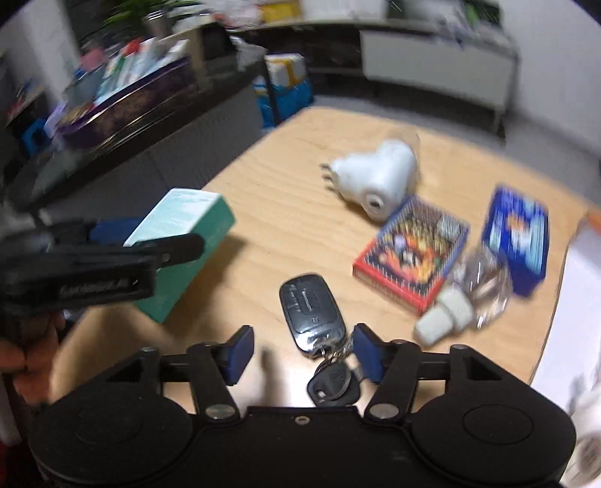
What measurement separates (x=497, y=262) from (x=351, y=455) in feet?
0.552

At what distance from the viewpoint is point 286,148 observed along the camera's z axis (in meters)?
0.331

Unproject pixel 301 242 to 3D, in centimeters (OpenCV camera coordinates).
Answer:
(0.0, -1.8, 23.9)

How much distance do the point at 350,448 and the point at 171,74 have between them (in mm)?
532

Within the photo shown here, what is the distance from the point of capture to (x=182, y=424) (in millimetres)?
49

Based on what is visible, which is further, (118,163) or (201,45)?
(201,45)

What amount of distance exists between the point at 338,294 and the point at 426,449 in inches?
6.48

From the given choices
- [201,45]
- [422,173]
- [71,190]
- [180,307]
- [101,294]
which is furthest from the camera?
[201,45]

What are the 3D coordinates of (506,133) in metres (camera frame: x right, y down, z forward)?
(1.013, -0.651, 0.998)

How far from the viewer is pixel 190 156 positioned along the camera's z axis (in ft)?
1.579

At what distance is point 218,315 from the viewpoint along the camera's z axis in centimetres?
20.8

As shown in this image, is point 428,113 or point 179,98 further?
point 428,113

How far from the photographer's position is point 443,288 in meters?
0.172

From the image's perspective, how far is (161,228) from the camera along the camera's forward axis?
188 mm

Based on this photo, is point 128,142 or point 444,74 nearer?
point 128,142

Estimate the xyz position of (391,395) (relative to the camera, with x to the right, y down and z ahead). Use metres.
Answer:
(0.023, 0.034, 0.064)

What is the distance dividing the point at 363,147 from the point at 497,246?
0.670ft

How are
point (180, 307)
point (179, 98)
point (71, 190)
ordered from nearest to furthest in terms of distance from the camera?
point (180, 307)
point (71, 190)
point (179, 98)

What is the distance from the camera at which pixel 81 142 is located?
0.303m

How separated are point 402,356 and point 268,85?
28.99 inches

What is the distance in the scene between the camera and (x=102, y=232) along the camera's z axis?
18.3 cm

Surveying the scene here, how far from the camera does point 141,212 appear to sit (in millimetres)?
476

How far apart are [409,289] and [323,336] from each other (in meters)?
0.065
